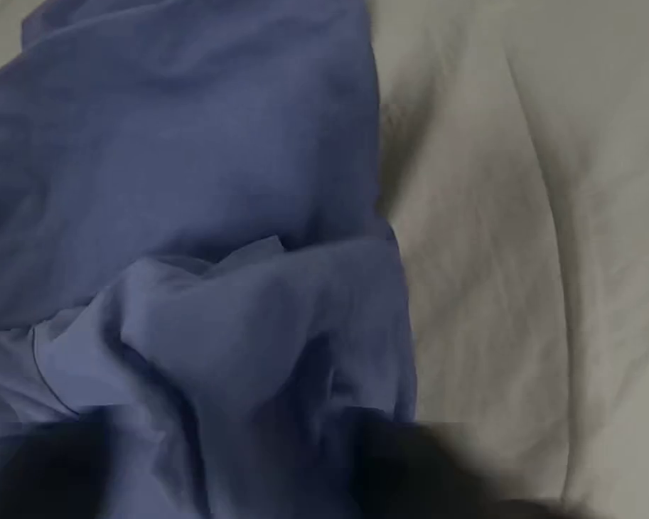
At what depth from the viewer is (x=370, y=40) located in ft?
0.590

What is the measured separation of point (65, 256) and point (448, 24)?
227mm

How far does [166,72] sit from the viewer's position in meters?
0.183

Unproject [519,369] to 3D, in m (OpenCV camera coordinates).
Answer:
(0.077, 0.042, 0.145)

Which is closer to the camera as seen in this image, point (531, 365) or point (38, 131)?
point (531, 365)

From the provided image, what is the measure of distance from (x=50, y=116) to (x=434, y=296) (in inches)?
8.76

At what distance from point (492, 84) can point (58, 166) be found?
0.226m

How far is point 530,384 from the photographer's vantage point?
0.143 m

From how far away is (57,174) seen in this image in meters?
0.182

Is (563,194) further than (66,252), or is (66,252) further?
(66,252)

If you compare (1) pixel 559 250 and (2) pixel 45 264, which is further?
(2) pixel 45 264

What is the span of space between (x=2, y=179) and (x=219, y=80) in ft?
0.457

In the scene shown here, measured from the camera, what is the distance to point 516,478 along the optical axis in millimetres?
137

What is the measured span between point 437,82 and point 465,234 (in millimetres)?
71

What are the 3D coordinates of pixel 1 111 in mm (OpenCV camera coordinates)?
(-193, -92, 179)

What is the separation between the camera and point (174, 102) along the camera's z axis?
0.181 m

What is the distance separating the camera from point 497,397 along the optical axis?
145mm

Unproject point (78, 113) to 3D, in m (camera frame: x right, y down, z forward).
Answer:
(-0.134, -0.083, 0.185)

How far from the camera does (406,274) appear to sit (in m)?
0.160

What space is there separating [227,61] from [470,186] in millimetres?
128

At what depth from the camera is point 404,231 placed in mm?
163
